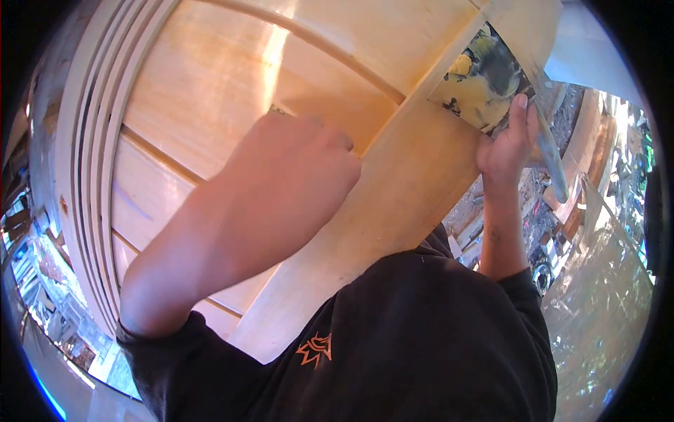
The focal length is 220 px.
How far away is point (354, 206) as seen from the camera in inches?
9.75

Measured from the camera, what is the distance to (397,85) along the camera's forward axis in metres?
0.20

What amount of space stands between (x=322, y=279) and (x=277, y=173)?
22.2cm

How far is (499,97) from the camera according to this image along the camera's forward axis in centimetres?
14.7

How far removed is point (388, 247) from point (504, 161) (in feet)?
0.59

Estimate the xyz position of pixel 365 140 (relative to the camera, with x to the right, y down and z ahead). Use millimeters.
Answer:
(38, -87, 226)

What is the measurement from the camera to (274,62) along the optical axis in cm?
17.9

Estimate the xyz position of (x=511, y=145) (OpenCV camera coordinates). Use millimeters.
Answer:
(179, -74, 149)

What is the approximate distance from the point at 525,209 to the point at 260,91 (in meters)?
2.32

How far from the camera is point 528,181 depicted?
1346 millimetres

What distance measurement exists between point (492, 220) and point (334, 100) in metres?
0.24

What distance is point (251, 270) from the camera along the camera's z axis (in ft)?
0.34

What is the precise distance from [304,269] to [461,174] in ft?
0.80

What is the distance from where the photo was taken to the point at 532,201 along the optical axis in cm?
141.8

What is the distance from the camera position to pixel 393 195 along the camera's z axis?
0.797 ft

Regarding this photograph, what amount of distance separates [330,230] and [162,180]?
0.804 ft

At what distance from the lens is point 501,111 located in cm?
15.6

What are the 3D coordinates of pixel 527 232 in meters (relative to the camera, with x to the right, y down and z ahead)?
(2.066, 0.138, 1.564)
